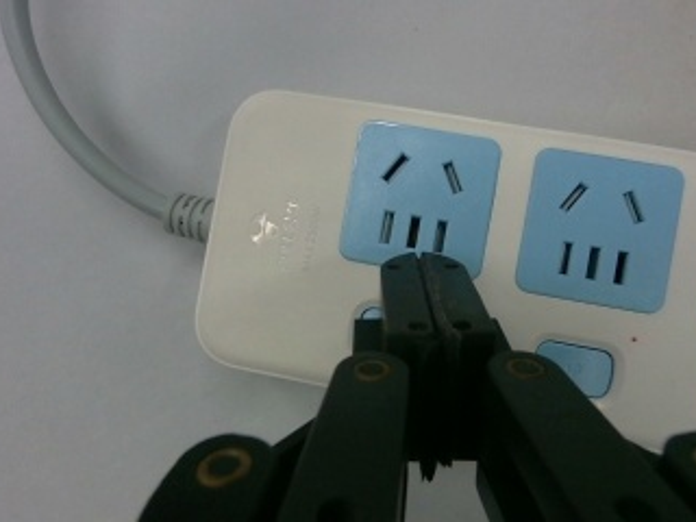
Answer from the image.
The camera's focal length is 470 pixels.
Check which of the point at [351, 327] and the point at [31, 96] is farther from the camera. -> Of the point at [351, 327] and the point at [31, 96], the more distant from the viewpoint is the point at [31, 96].
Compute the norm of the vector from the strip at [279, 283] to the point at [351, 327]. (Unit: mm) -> The real-world distance between the strip at [279, 283] and the point at [351, 327] is approximately 21 mm.
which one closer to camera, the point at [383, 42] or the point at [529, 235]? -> Comparing the point at [383, 42] with the point at [529, 235], the nearer to the camera is the point at [529, 235].
